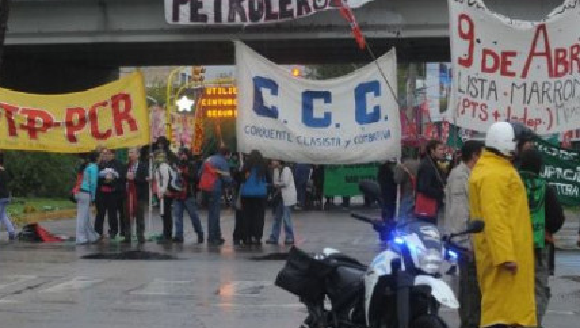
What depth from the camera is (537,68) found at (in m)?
14.8

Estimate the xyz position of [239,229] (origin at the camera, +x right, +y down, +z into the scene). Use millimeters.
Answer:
(-849, 1097, 20209)

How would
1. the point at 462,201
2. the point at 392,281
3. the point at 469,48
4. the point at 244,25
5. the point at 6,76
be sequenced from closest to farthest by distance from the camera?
the point at 392,281 → the point at 462,201 → the point at 469,48 → the point at 244,25 → the point at 6,76

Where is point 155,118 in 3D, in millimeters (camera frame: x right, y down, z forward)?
(-6711, -2259, 60094)

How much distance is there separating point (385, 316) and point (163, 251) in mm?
12308

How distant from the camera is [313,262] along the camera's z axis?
24.4 feet

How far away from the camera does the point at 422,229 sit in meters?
7.21

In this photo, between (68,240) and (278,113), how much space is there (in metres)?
5.92

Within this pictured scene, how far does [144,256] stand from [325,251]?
10.5m

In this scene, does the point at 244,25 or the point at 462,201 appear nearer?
the point at 462,201

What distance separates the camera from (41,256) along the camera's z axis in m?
17.8

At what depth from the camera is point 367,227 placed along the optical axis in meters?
26.3

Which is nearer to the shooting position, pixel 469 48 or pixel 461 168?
pixel 461 168

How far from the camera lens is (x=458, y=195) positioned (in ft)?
33.3

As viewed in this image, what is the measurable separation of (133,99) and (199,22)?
45.0ft

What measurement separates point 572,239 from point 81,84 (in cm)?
2836

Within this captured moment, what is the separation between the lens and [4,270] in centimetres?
1546

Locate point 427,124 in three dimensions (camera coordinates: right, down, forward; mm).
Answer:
(6312, -1836, 55688)

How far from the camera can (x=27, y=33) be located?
123 ft

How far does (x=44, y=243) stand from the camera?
20.8m

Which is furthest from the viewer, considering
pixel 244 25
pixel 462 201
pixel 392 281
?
pixel 244 25

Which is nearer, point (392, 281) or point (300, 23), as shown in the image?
point (392, 281)

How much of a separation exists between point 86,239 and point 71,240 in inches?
37.9
